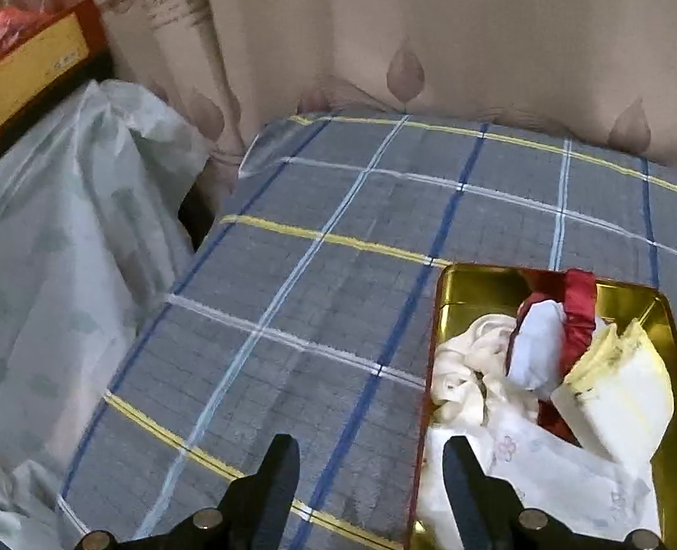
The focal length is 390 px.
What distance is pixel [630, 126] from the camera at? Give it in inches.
Close to 13.2 inches.
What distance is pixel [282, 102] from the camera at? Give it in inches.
Close to 20.3 inches.
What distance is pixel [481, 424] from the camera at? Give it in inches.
Close to 7.6 inches.
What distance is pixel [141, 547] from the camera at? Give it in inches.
Close to 2.5 inches.
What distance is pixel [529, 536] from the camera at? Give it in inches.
Close to 2.3 inches.
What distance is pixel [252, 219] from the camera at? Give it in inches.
Close to 15.7 inches.
